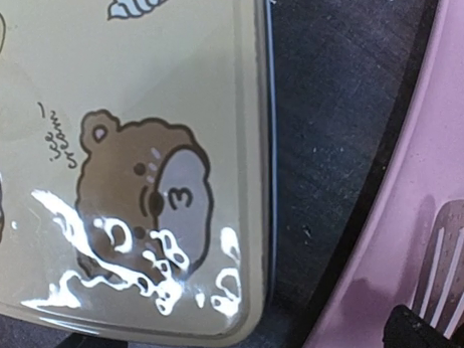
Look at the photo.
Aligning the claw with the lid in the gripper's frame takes 4 cm left and 5 cm up.
